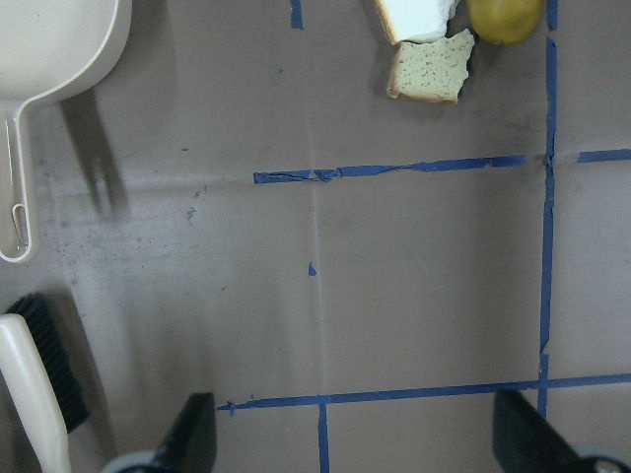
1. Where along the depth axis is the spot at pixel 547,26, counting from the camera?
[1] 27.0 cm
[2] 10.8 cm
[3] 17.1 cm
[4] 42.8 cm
[4]
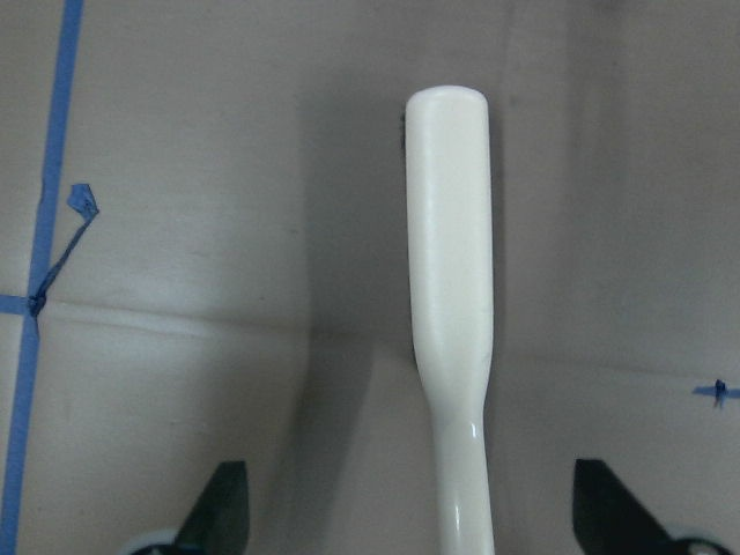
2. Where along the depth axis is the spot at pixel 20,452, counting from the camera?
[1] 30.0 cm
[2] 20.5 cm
[1]
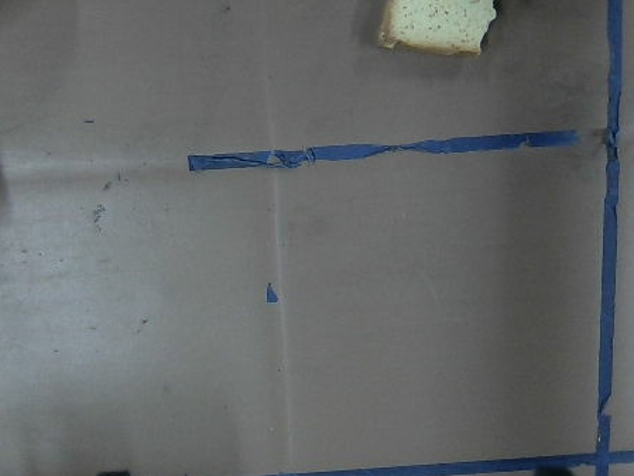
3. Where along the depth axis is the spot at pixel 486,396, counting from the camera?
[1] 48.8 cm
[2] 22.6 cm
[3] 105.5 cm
[1]
